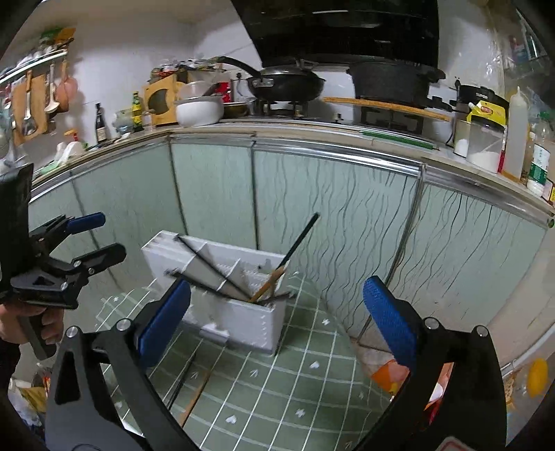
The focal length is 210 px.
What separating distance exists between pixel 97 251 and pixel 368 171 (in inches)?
19.33

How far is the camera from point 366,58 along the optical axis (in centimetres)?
67.6

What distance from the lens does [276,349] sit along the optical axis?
13.62 inches

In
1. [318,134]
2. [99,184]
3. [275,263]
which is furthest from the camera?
[99,184]

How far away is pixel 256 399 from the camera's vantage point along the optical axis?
0.257 m

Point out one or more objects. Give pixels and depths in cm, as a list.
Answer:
- wooden chopstick [198, 396]: 25.0 cm
- black chopstick [183, 377]: 27.6 cm

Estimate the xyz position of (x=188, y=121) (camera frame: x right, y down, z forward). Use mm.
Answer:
(-318, -367, 674)

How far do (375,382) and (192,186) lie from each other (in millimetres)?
876

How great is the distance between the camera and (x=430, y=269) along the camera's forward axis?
0.420 meters

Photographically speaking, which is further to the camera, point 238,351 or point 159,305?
point 238,351

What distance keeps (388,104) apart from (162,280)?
2.277 feet

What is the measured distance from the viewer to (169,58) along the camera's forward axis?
1011 mm

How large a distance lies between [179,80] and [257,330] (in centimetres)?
114.9

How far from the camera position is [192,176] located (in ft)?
2.591

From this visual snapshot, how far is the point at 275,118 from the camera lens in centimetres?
64.3

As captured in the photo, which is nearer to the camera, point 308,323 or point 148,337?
point 148,337

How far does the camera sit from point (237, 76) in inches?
42.72

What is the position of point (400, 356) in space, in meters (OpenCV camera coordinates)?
(0.052, 0.056, 0.064)
